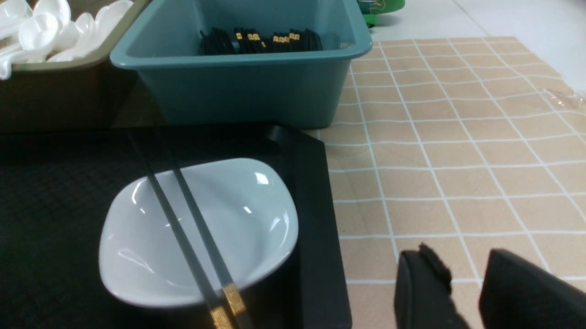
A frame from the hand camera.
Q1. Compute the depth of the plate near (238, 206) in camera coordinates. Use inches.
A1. Close to 12.3 inches.

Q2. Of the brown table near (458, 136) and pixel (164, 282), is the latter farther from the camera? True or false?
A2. False

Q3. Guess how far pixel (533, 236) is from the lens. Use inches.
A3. Pixel (533, 236) sits about 12.3 inches away.

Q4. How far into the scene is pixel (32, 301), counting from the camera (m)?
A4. It's 0.268 metres away.

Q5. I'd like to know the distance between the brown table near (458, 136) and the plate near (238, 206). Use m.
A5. Approximately 0.239 metres.

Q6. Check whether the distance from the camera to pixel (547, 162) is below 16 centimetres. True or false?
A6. False

